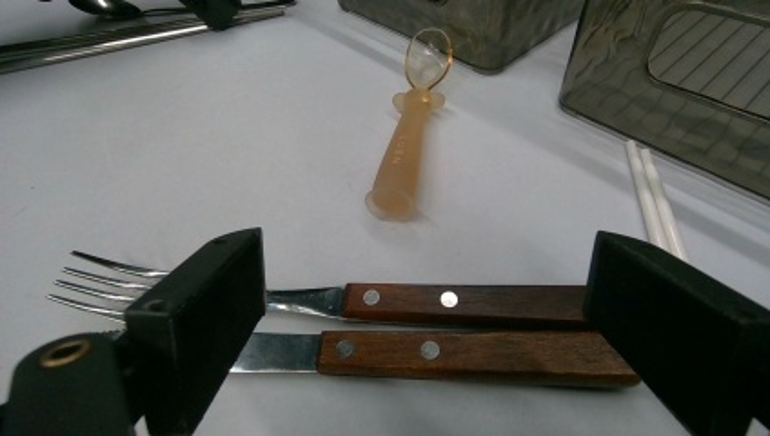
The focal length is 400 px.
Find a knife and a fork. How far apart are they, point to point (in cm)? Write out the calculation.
Knife: pixel (531, 358), depth ~ 11.9 cm
Fork: pixel (520, 306), depth ~ 13.0 cm
Difference across the image ~ 1.3 cm
Depth difference = 13.0 - 11.9 = 1.1 cm
Total distance = sqrt(difference across the image**2 + depth difference**2) = sqrt(1.3**2 + 1.1**2) = 1.7 cm
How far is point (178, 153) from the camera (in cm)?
21.0
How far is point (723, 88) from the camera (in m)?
0.15
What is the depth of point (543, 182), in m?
0.17
